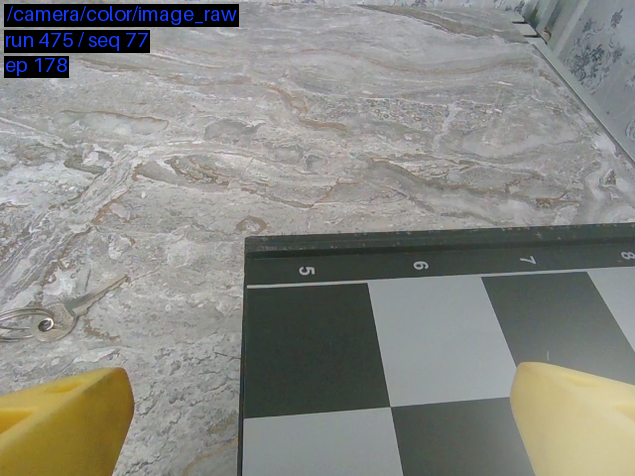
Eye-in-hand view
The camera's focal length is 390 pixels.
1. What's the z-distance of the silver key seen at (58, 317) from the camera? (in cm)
15.9 cm
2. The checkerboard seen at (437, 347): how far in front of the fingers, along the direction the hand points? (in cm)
2.2 cm
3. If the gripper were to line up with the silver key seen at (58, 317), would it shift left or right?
left
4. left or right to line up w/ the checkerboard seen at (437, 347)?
right
